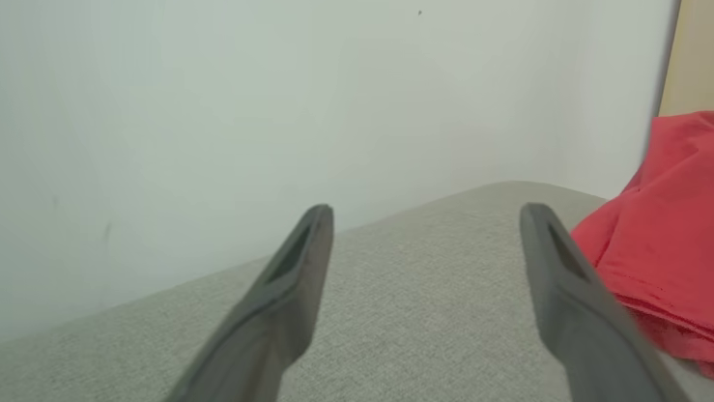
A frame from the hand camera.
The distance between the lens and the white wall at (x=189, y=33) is 44 cm.
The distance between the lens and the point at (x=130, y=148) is 44 cm.
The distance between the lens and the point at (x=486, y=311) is 28 cm.
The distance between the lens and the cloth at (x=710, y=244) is 26 cm.
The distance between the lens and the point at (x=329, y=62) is 54 cm.
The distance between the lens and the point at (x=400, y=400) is 21 cm.
